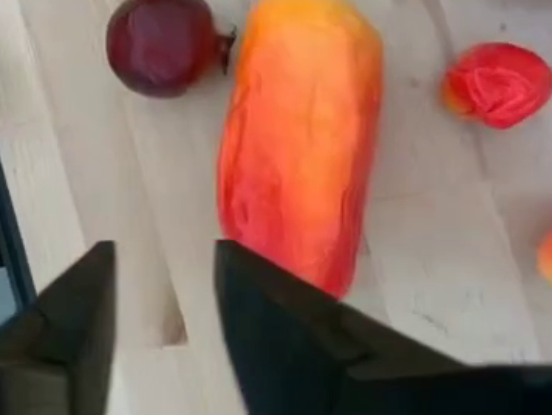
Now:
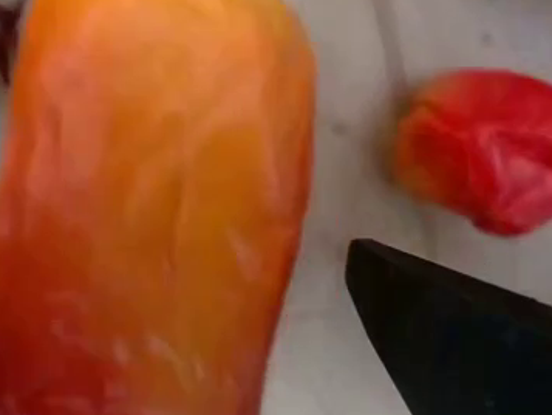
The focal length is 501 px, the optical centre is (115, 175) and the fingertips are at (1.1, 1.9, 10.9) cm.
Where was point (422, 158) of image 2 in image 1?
[452, 91]
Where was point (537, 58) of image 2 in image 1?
[533, 35]
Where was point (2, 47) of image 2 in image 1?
[226, 54]
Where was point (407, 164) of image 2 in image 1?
[448, 96]
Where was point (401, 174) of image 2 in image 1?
[447, 102]
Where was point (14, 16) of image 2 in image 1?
[232, 40]
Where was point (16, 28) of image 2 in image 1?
[233, 45]
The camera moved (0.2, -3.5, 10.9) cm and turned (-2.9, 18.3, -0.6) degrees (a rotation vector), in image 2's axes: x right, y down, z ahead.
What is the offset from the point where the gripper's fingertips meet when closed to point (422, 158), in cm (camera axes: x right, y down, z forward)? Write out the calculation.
In image 1: (452, 91)
Lens distortion: small
Without the rotation = (452, 91) rotated by (2.9, -18.3, 0.6) degrees = (258, 80)
Shift in x = 258 - 422 = -164 px
Pixels from centre = 258 - 115 = 143 px
Depth = (focal length * move right - pixels from centre * move ahead) / shift = (501 * 0.2 - 143 * 10.9) / (-164) = (100.2 - 1558.7) / (-164) = -1458.5 / (-164) = 8.9 cm
Right of the camera = (x - centre x) * depth / focal length = (422 - 115) * 8.9 / 501 = 5.5 cm
Down from the camera = (y - centre y) * depth / focal length = (158 - 175) * 8.9 / 501 = -0.3 cm
Offset = (right, down, depth) - fingertips = (5.5, -0.3, 8.9) - (1.1, 1.9, 10.9) = (4.4, -2.2, -2.0) cm
Between the fingers? no
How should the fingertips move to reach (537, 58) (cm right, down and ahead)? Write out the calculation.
In image 1: (533, 35)
Lens distortion: small
Without the rotation = (533, 35) rotated by (2.9, -18.3, 0.6) degrees = (317, 37)
Shift in x = 317 - 537 = -220 px
Pixels from centre = 317 - 115 = 202 px
Depth = (focal length * move right - pixels from centre * move ahead) / shift = (501 * 0.2 - 202 * 10.9) / (-220) = (100.2 - 2201.8) / (-220) = -2101.6 / (-220) = 9.6 cm
Right of the camera: about 8.2 cm
Down from the camera: about -2.3 cm
Offset = (right, down, depth) - fingertips = (8.2, -2.3, 9.6) - (1.1, 1.9, 10.9) = (7.1, -4.2, -1.3) cm
Between the fingers? no
